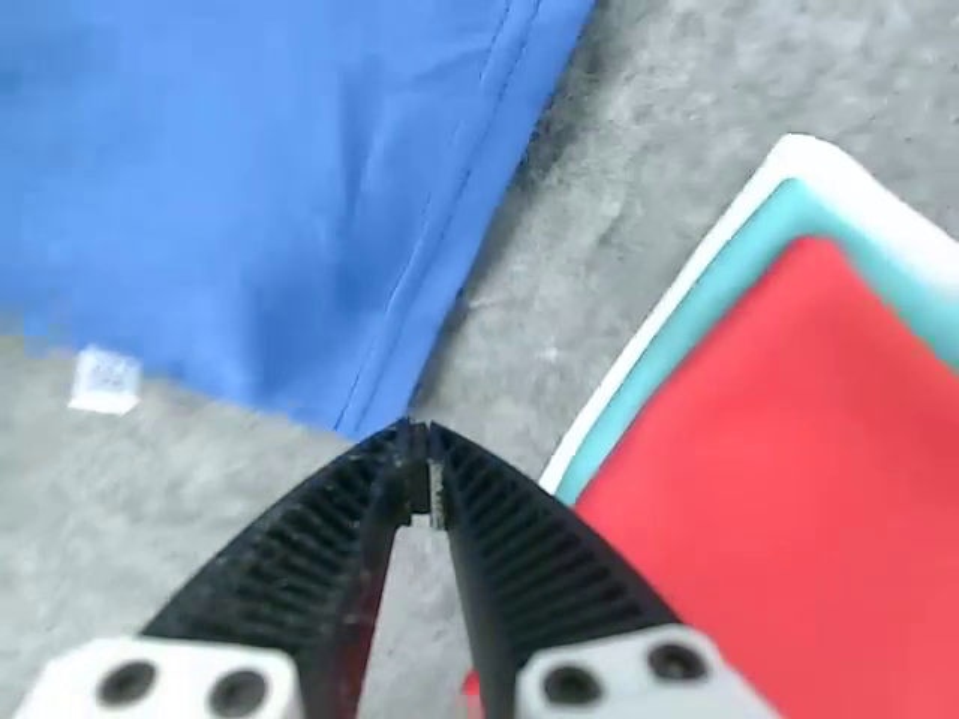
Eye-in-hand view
Horizontal move in the image needed to bring the small white tag to the blue shirt at (256, 180): right.
If the small white tag were picked up and set down at the teal shirt at (675, 345), it would have traveled across the image to the right.
The small white tag, when compared with the red shirt at (779, 451) in the photo, sits on the left.
Considering only the image's vertical axis, the way the blue shirt at (256, 180) lies from the red shirt at (779, 451) is up.
The white shirt at (809, 158), compared to the blue shirt at (256, 180), appears on the right side in the image.
